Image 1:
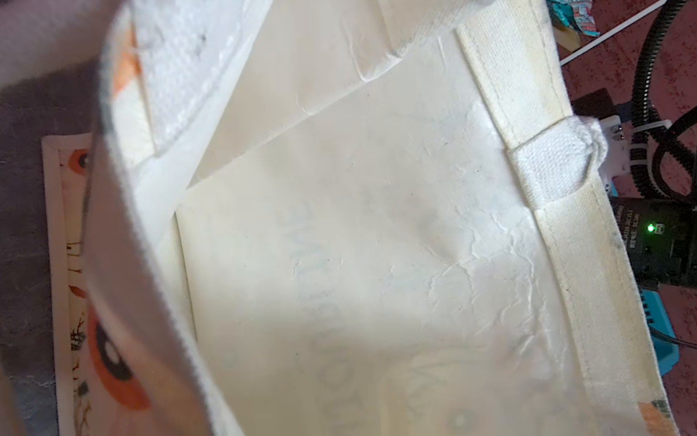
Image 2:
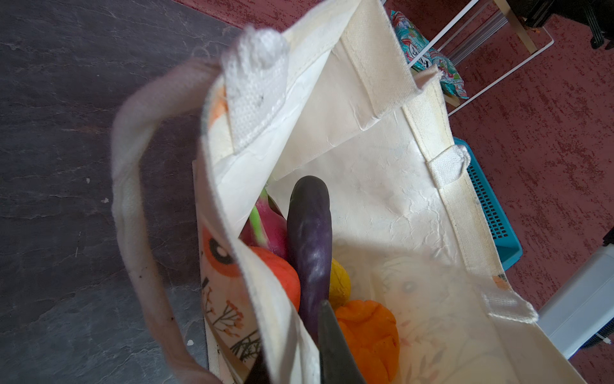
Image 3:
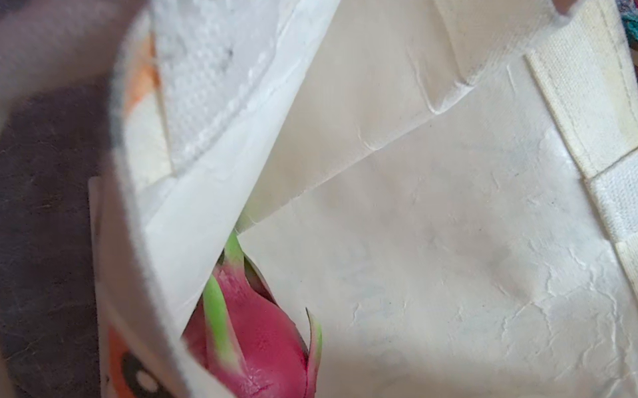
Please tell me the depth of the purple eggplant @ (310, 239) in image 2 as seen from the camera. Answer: Approx. 219mm.
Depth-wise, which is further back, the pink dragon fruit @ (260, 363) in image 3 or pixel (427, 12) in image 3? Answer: The pink dragon fruit @ (260, 363) in image 3.
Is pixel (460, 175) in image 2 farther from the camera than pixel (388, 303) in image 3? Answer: No.
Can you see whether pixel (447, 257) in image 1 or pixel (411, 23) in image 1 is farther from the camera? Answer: Pixel (447, 257) in image 1.
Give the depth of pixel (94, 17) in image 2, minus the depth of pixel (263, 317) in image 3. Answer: 83mm.
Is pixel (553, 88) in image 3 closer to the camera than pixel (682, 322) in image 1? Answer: Yes.
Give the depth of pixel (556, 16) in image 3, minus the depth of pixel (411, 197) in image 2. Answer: -95mm.
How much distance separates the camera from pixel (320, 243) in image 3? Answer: Approx. 308mm.
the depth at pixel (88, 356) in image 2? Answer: Approx. 203mm.
